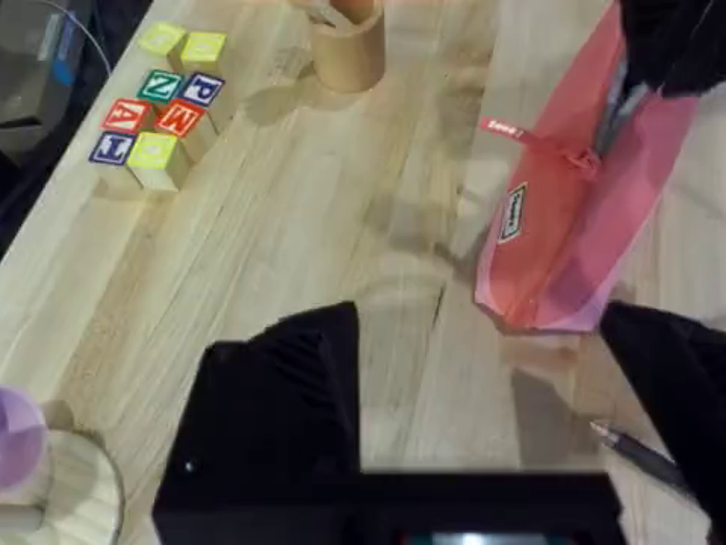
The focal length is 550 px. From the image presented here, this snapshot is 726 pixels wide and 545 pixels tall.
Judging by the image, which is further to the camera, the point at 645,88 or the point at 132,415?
the point at 132,415

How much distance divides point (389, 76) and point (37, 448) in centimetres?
36.1

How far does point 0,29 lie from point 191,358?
1.683m

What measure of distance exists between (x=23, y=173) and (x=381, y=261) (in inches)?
53.64

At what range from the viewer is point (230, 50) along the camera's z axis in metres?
0.478

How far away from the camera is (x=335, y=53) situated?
415 millimetres

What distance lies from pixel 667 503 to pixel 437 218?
0.220m

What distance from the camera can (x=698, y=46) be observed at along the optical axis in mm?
254

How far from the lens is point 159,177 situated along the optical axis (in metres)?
0.402

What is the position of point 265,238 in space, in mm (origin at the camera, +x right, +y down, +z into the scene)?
(-70, -24, 394)

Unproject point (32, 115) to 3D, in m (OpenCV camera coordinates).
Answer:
(-0.846, -0.400, 1.401)

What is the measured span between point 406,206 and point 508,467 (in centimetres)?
18.7

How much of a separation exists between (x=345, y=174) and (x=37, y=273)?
0.768 ft

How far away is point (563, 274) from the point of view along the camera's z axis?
0.999 ft

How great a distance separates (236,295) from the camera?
376mm

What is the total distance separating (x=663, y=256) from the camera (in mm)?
371

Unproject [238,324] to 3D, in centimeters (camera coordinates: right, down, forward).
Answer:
(-8.3, 3.5, 36.7)

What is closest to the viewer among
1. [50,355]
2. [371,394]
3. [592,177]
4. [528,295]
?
[592,177]

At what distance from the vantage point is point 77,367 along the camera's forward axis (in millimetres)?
360

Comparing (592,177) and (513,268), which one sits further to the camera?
(513,268)

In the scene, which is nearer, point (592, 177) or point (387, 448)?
point (592, 177)

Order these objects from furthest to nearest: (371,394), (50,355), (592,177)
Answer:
(50,355) → (371,394) → (592,177)

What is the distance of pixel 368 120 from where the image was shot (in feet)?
1.429
